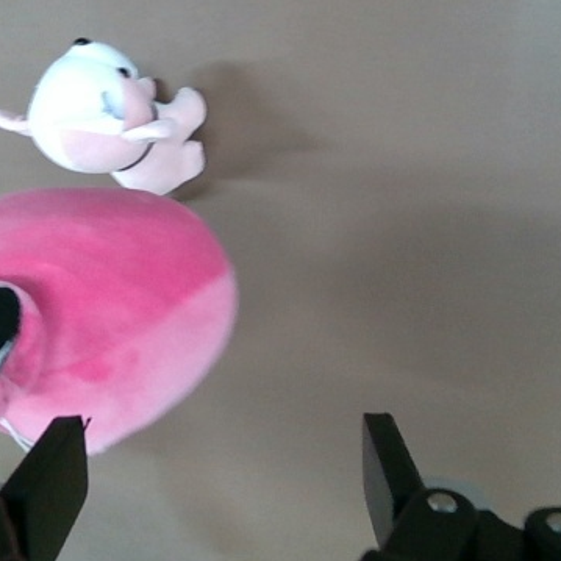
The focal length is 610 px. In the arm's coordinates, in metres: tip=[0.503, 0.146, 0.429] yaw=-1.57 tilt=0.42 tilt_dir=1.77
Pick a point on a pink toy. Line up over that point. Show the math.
Pink toy: pixel (46, 305)
Where the gripper would land: (434, 194)
Error right in the picture: about -0.095 m
Error up in the picture: about 0.012 m, after correcting for the viewing angle (in raw pixels, the point is below the landing spot)
Picture right, in the arm's axes = (cos(yaw), sin(yaw)) = (cos(-1.57), sin(-1.57)) = (0.001, -1.000)
Picture up, in the arm's axes = (-sin(yaw), cos(yaw)) = (1.000, 0.001)
Move = error right * picture right + error up * picture up = -0.095 * (0.001, -1.000) + 0.012 * (1.000, 0.001) = (0.012, 0.095) m
Target = tip + move = (0.503, 0.146) + (0.012, 0.095) = (0.515, 0.241) m
Distance to move = sqrt(0.012^2 + 0.095^2) = 0.096 m
Lined up to begin with (within 0.02 m)? 0.096 >= 0.02, so no
